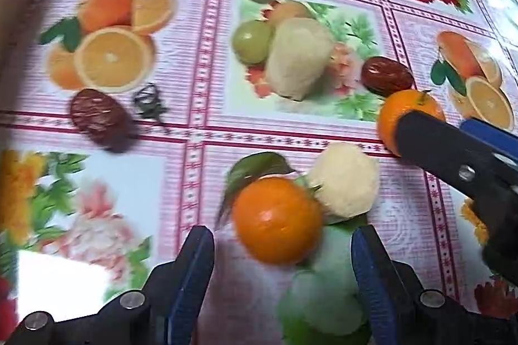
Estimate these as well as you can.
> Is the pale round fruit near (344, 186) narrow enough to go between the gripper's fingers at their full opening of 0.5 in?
no
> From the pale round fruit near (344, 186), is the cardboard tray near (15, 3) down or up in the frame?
up
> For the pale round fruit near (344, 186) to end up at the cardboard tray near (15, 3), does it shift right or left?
left
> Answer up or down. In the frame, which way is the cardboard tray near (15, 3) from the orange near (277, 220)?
up
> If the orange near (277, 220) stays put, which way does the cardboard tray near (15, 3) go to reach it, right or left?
right
